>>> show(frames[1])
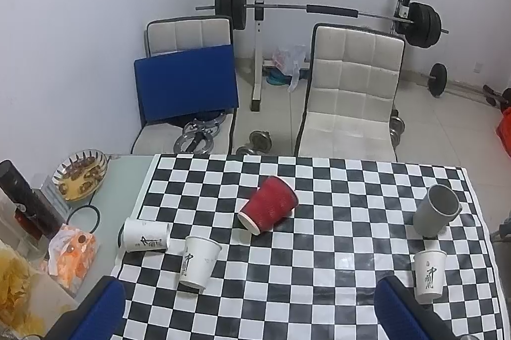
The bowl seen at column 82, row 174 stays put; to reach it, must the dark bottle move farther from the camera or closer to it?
farther
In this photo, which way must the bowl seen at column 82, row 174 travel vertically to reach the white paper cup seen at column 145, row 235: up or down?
down
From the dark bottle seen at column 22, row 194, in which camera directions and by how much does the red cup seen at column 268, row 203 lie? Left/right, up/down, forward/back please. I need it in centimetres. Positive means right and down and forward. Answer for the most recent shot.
[49.1, 1.7, 12.6]
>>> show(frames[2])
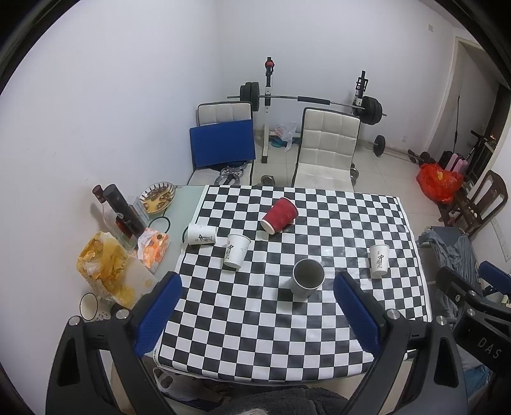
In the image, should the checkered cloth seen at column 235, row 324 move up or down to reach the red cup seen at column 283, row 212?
up
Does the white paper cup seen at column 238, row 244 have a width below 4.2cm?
no
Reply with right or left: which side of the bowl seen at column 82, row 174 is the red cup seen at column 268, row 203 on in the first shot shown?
right
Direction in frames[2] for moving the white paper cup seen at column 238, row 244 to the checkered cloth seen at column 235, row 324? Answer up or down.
down
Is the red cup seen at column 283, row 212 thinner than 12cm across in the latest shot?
yes
